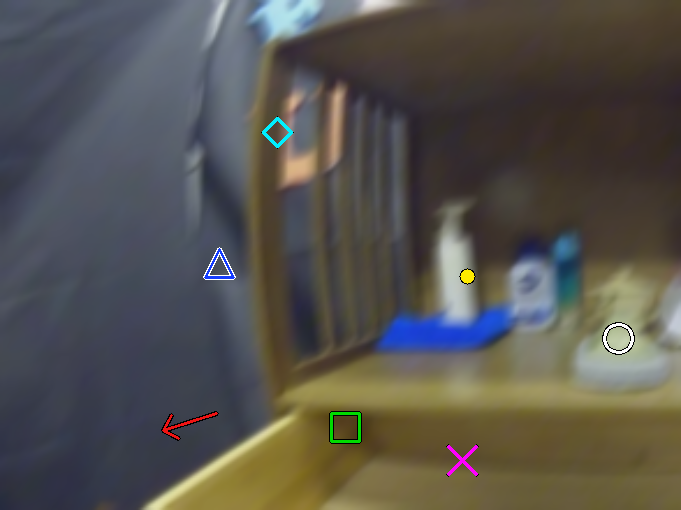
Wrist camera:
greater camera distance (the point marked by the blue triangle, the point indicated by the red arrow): The point marked by the blue triangle.
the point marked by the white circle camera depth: 305 millimetres.
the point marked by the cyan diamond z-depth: 455 millimetres.
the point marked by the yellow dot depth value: 611 millimetres.
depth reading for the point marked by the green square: 452 millimetres.
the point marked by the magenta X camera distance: 433 millimetres.
